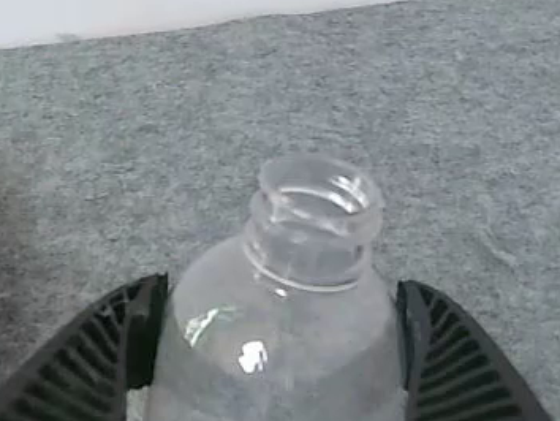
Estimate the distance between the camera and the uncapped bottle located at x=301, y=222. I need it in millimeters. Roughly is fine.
approx. 118 mm

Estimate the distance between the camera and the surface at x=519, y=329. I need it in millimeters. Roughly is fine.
approx. 326 mm

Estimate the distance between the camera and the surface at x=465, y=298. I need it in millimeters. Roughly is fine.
approx. 338 mm

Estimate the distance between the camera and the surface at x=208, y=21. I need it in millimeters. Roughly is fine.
approx. 511 mm

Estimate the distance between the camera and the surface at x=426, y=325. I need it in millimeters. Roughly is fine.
approx. 117 mm

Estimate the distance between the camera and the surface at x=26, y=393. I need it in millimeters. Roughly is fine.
approx. 94 mm

